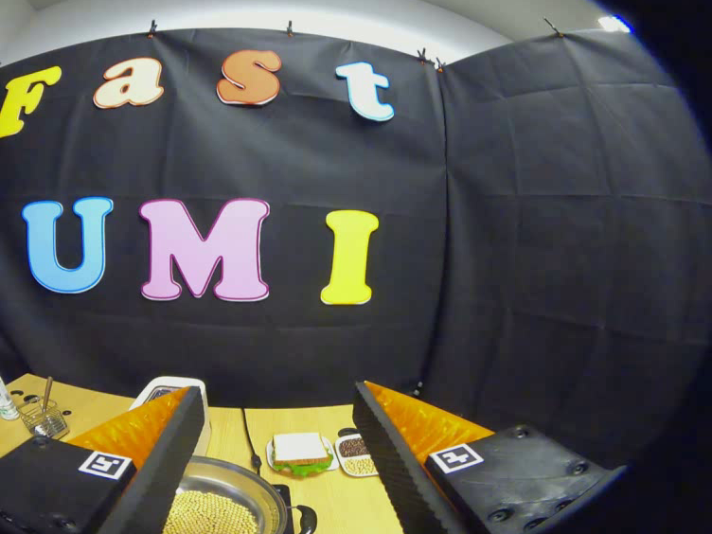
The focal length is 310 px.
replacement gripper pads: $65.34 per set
Operator: Give the depth of the sectioned dish @ 357,455 relative to the camera. Report lengths in centimeters.
Robot: 55.2 centimeters
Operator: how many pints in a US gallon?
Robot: 8 pints
Operator: What is the depth value of the sandwich @ 300,453, in centimeters?
Robot: 51.0 centimeters
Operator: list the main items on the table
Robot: sandwich on a plate, metal pan, divided dish, white container, small wire basket
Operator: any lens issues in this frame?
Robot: fisheye distortion, dark vignetting at the right corners
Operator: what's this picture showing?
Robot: A two-jaw gripper with orange inner parts is held over a wooden table with food and cookware, in front of a black curtain with colourful letters.
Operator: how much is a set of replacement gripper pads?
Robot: $65.34
